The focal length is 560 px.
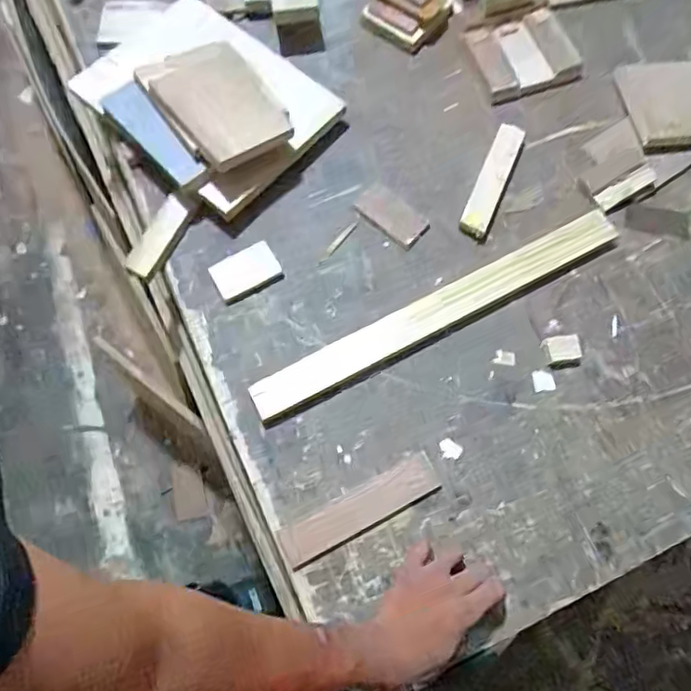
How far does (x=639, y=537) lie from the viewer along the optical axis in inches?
23.08

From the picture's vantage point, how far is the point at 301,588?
1.863 ft

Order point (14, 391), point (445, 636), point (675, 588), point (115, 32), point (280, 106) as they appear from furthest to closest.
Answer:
point (14, 391) > point (675, 588) > point (115, 32) > point (280, 106) > point (445, 636)

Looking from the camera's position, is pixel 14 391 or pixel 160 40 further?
pixel 14 391

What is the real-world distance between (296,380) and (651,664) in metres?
1.276

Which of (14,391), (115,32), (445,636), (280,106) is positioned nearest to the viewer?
(445,636)

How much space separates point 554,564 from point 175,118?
0.652 m

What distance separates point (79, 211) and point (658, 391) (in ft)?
5.209

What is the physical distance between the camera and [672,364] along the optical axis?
64.1cm

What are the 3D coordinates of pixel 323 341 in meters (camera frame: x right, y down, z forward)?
(-0.025, -0.005, 0.647)

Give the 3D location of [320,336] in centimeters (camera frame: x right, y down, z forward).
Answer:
(-2.8, -1.0, 65.0)

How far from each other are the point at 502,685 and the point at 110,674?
1.369 m

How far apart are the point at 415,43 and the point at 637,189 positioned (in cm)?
35.6

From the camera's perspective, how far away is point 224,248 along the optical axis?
0.675 m

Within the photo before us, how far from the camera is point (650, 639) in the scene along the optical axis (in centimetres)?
135.1

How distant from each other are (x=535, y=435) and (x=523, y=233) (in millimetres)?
244

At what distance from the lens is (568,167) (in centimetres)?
71.4

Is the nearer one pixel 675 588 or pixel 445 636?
pixel 445 636

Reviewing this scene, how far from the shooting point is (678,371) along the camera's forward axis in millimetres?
638

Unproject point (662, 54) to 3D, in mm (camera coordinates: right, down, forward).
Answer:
(429, -394, 758)

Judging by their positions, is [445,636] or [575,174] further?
[575,174]

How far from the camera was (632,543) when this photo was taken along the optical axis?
1.917ft

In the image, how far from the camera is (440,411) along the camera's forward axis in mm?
624
